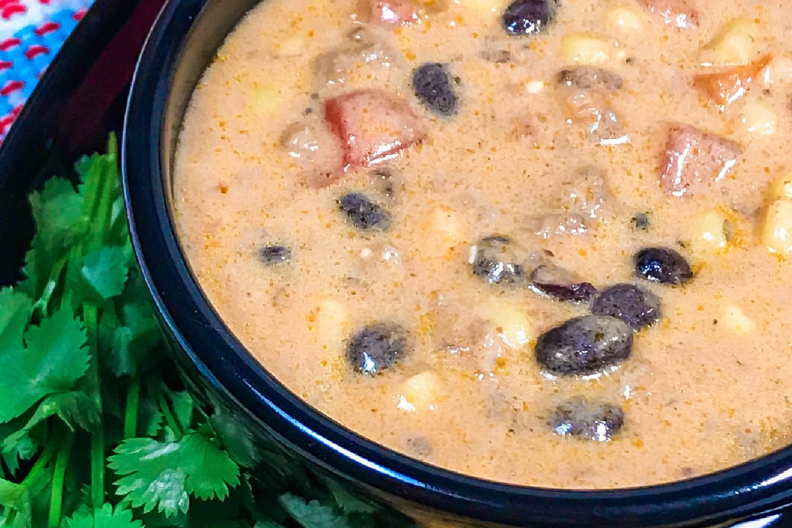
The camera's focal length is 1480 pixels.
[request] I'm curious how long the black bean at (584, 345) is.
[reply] 13 mm.
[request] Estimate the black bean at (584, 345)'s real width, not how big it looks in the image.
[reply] 8 mm.
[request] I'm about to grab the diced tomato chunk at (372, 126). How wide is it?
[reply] 11 mm.
